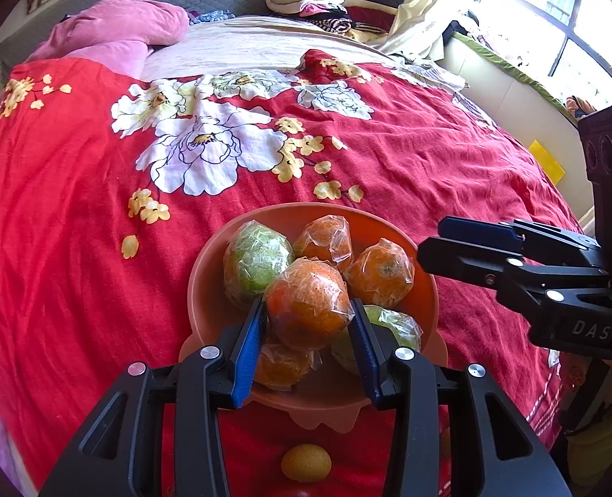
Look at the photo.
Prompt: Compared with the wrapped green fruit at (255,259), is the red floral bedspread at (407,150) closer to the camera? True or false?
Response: False

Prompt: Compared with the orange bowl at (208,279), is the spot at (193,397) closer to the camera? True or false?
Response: True

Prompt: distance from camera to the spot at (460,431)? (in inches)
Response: Roughly 1.9 inches

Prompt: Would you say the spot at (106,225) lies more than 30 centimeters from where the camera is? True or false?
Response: False

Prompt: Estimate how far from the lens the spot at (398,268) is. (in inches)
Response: Roughly 5.7 inches

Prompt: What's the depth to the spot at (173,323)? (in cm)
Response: Roughly 12.8 centimeters

